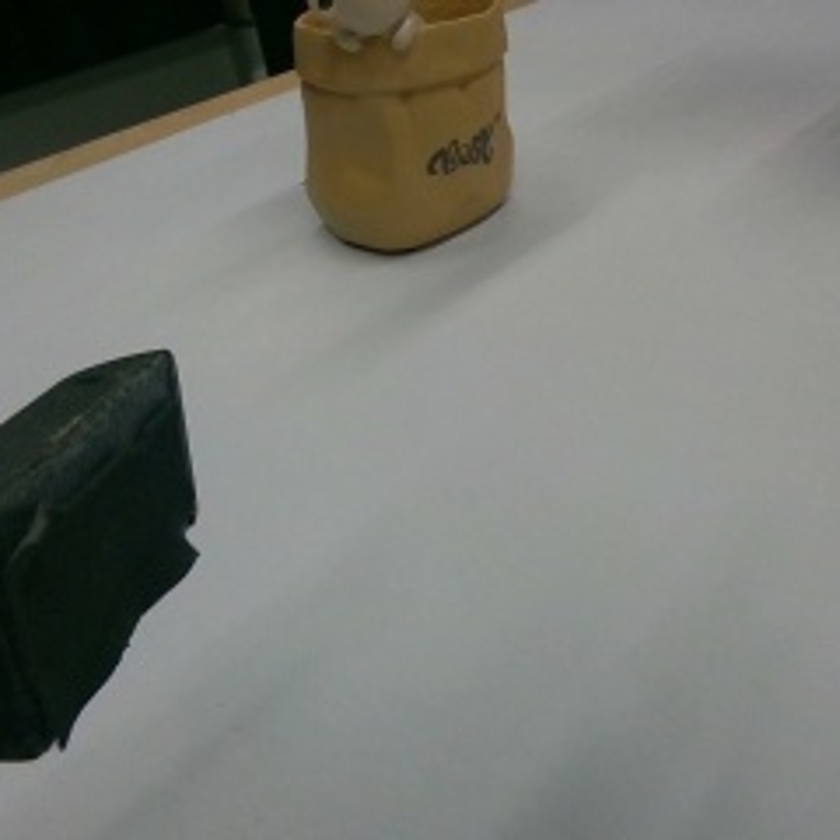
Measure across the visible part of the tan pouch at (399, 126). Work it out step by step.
Physical size ≈ 7.3 cm
Endpoints: (310, 135), (505, 116)
Apparent size = √((505 − 310)² + (135 − 116)²) = 196 px
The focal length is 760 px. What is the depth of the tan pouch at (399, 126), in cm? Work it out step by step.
Distance from the camera = focal length × physical size ÷ apparent size = 760 × 7.3 ÷ 196 = 28.3 cm
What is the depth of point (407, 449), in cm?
21.1
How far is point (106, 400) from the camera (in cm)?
8.1
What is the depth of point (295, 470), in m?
0.21
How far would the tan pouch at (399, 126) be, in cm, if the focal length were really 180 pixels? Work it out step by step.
Distance from the camera = focal length × physical size ÷ apparent size = 180 × 7.3 ÷ 196 = 6.7 cm
